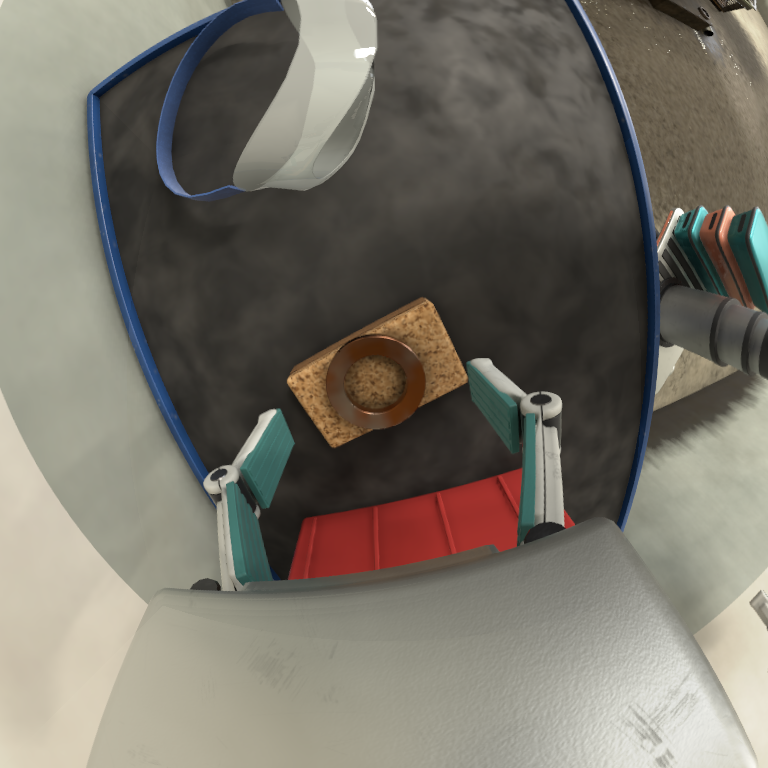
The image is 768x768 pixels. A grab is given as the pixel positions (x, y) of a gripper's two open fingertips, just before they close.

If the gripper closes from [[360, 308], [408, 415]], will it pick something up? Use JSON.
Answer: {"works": true}

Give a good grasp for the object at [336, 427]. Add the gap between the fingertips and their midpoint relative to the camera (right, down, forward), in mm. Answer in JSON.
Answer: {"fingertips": [[315, 335], [369, 434]], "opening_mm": 87, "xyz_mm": [-30, 3, 238]}

